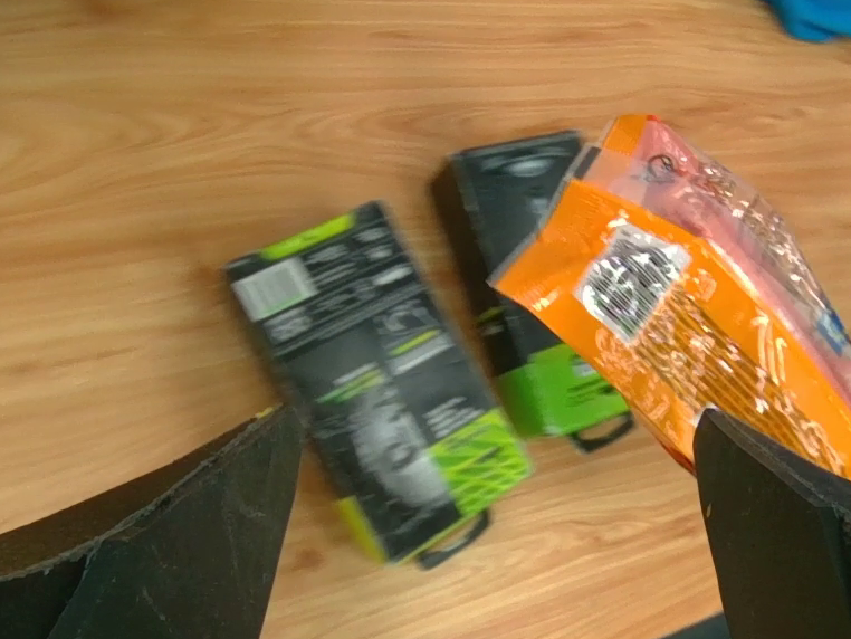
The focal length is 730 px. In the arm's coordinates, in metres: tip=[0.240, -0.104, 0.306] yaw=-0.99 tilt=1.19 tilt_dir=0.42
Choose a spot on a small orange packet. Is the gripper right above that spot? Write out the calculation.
Small orange packet: pixel (690, 316)
Going straight down, the gripper lands at: (309, 498)
Offset right in the picture ≈ 0.057 m
Offset up in the picture ≈ 0.032 m
Picture right, in the arm's axes = (cos(yaw), sin(yaw)) = (cos(-0.99), sin(-0.99)) = (0.549, -0.836)
Picture up, in the arm's axes = (-sin(yaw), cos(yaw)) = (0.836, 0.549)
Move = offset right × picture right + offset up × picture up = 0.057 × (0.549, -0.836) + 0.032 × (0.836, 0.549) = (0.058, -0.030) m
Goal = tip + move = (0.240, -0.104) + (0.058, -0.030) = (0.298, -0.134) m
Length of the move = √(0.058² + (-0.030)²) = 0.065 m
Lined up (within 0.02 m)? 0.065 ≥ 0.02, so no
